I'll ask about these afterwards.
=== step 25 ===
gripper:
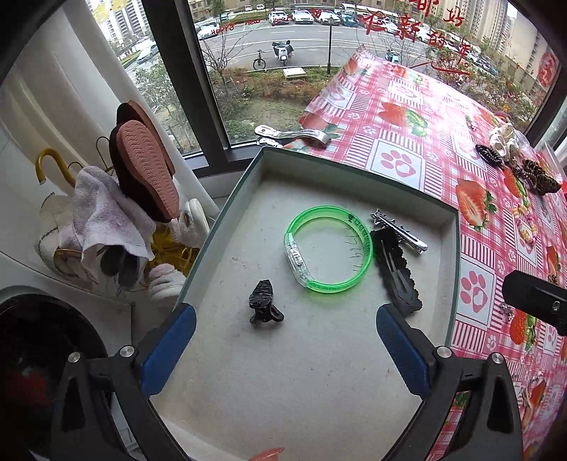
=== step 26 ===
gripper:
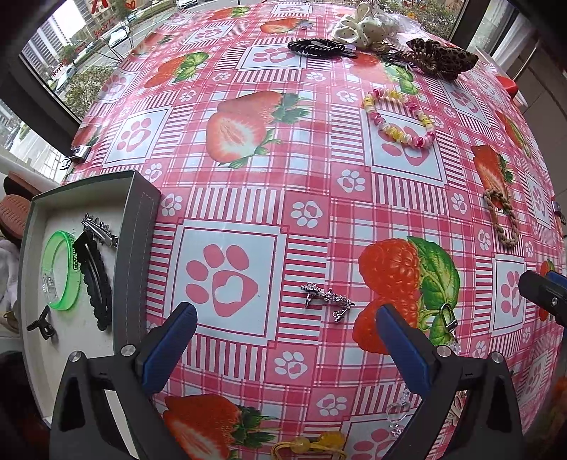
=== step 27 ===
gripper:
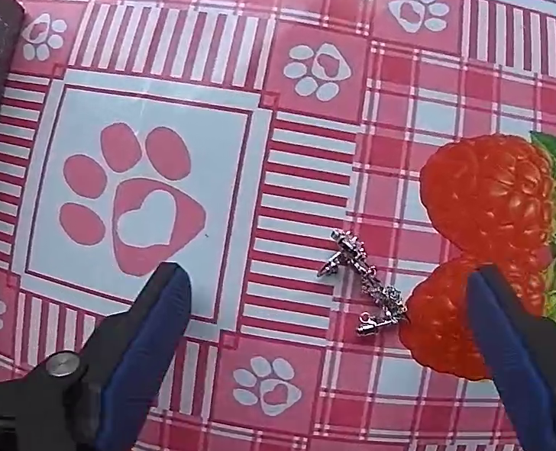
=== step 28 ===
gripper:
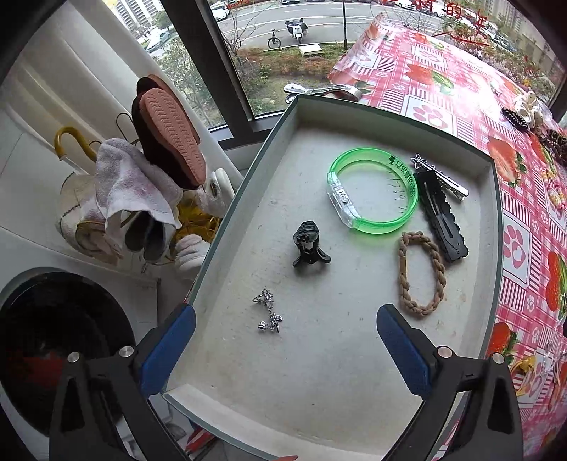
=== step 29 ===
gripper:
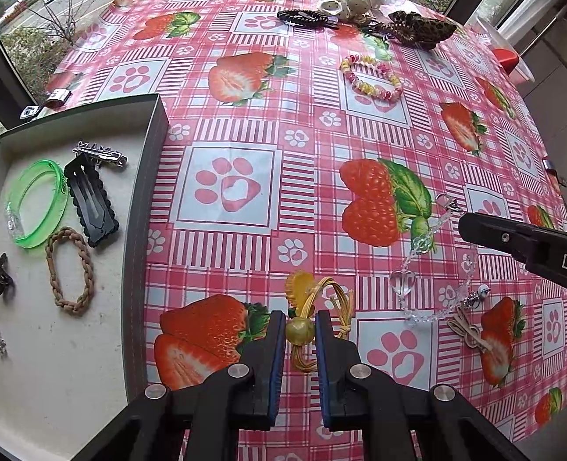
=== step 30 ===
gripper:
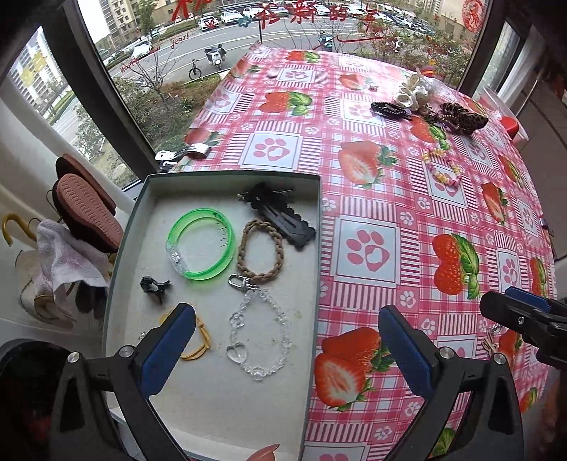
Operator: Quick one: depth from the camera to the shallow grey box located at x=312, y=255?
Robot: About 0.21 metres.
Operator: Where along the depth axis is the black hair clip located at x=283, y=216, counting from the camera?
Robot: About 0.22 metres.
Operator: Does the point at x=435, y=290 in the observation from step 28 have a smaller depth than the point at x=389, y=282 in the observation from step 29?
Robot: Yes.
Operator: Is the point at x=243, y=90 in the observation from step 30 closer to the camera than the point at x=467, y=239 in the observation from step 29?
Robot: No.
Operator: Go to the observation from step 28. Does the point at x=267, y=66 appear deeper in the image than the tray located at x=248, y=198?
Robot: Yes.
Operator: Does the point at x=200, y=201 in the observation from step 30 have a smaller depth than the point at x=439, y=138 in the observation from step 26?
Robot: No.
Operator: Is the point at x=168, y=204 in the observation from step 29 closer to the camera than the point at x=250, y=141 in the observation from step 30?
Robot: Yes.
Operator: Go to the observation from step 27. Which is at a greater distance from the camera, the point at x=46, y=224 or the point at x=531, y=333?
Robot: The point at x=46, y=224.
